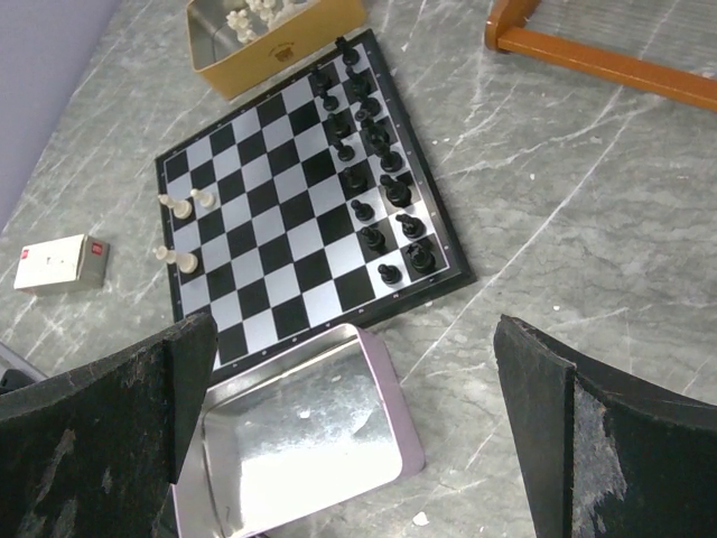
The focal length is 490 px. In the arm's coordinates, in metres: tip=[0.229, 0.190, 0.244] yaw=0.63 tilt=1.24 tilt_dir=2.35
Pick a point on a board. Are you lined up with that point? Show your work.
Board: at (282, 280)
Going straight down, the gripper lands at: (491, 391)
Error right in the picture: about -0.174 m
Error up in the picture: about 0.099 m
Picture right, in the arm's axes = (cos(yaw), sin(yaw)) = (cos(0.63), sin(0.63)) = (0.808, 0.589)
Picture up, in the arm's axes = (-sin(yaw), cos(yaw)) = (-0.589, 0.808)
Move = error right * picture right + error up * picture up = -0.174 * (0.808, 0.589) + 0.099 * (-0.589, 0.808) = (-0.199, -0.022) m
New position = tip + move = (0.229, 0.190) + (-0.199, -0.022) = (0.030, 0.168) m
Length of the move = sqrt((-0.199)^2 + (-0.022)^2) = 0.200 m
Lined up (within 0.02 m)? 0.200 >= 0.02, so no
